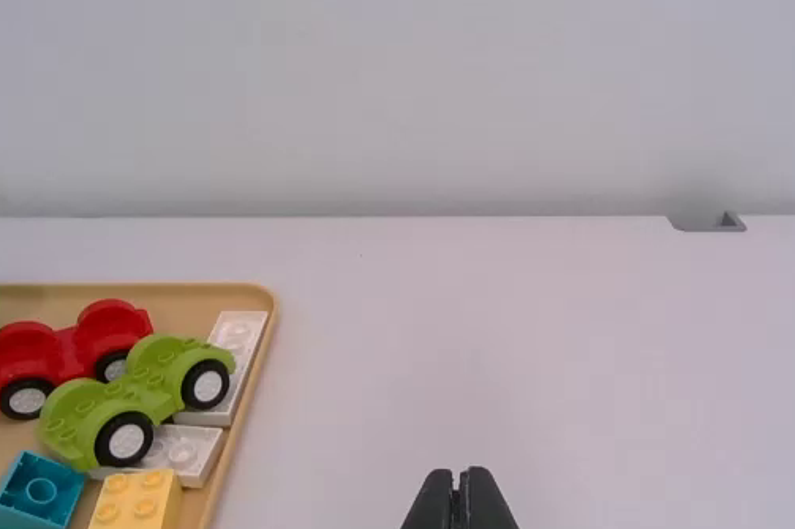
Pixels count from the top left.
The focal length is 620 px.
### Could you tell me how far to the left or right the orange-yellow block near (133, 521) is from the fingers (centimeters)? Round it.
14 left

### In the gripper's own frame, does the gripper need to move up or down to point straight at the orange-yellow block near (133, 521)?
down

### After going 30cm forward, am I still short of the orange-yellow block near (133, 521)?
No.

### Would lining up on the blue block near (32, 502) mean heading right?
No.

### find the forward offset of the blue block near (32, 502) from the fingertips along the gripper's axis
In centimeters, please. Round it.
13

